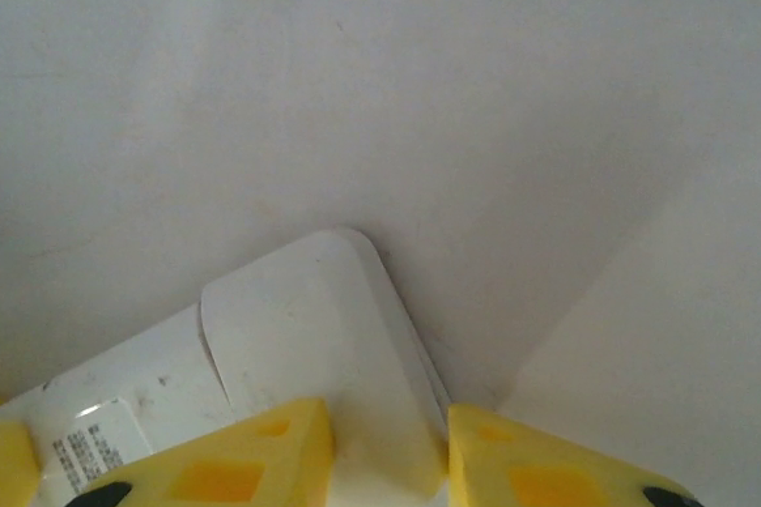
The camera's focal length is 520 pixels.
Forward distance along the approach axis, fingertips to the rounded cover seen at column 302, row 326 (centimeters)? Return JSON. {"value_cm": 0.9}
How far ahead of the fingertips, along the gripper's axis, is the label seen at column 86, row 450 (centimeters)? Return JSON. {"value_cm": 1.2}
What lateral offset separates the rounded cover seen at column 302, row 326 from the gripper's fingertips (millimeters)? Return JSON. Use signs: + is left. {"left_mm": 15}
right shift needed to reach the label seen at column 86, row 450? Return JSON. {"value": false}
